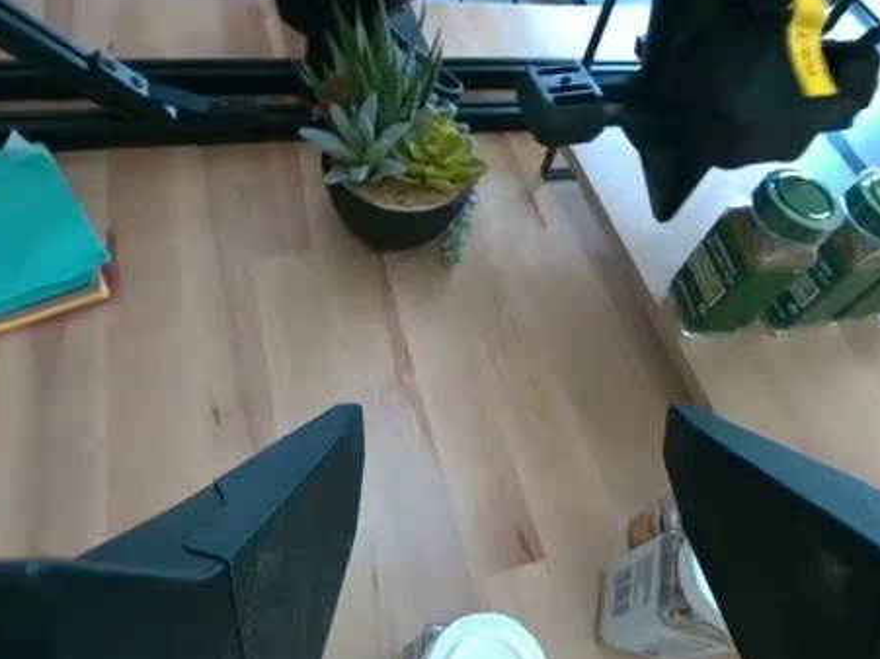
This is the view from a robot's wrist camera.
### Between the claim that the green-capped jar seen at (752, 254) is further left than the round white plastic jar cap seen at (482, 642) and the claim that the round white plastic jar cap seen at (482, 642) is further left than the green-capped jar, which is mistaken, the first claim or the second claim?
A. the first claim
B. the second claim
A. the first claim

### Pulling the green-capped jar toward the side edge of the photo it's closest to: right or left?
A. right
B. left
A. right

### If a ripple spread out evenly in all directions from the camera, which object would it pass second, the round white plastic jar cap seen at (482, 642) or the green-capped jar?
A. the green-capped jar
B. the round white plastic jar cap
A. the green-capped jar

### Compared with the green-capped jar, does the round white plastic jar cap seen at (482, 642) have more room between it and the photo's bottom edge?
A. no
B. yes
A. no

